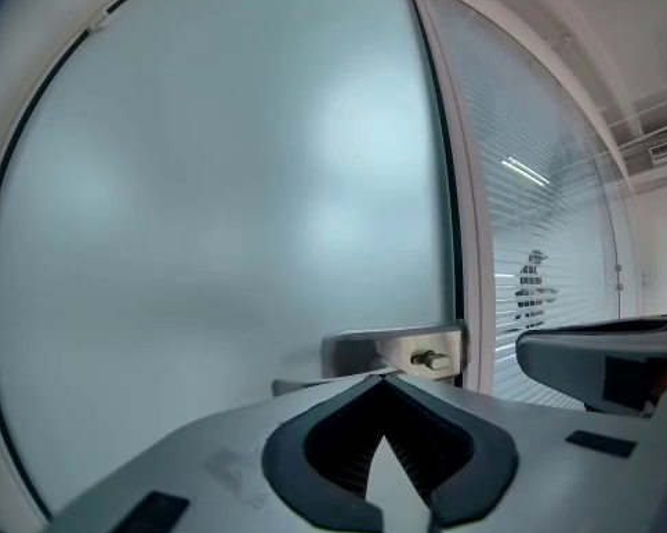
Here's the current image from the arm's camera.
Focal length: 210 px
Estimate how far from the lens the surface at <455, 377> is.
22.9 cm.
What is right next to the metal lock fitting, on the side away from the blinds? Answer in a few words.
A frosted glass panel
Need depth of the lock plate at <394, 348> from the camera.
22.4 cm.
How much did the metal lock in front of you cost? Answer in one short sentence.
I can't tell its price from the photo.
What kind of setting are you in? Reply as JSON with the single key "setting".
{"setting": "indoors, office-like"}
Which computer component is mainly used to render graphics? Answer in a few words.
The graphics card (GPU)
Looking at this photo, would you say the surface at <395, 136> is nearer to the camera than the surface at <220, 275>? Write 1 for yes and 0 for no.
0
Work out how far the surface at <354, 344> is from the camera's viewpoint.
22.5 cm.
